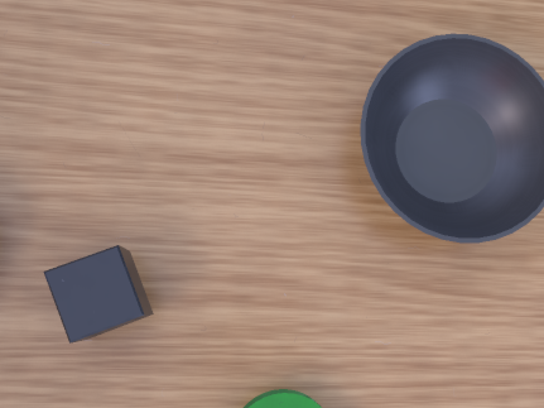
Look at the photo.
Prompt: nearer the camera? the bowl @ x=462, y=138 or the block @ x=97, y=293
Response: the block

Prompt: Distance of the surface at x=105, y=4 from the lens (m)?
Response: about 0.429 m

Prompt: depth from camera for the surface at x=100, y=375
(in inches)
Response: about 15.4 in

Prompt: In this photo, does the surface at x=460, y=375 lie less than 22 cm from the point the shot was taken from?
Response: no

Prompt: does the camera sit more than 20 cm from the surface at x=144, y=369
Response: yes

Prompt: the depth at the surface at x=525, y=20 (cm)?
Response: about 44.7 cm

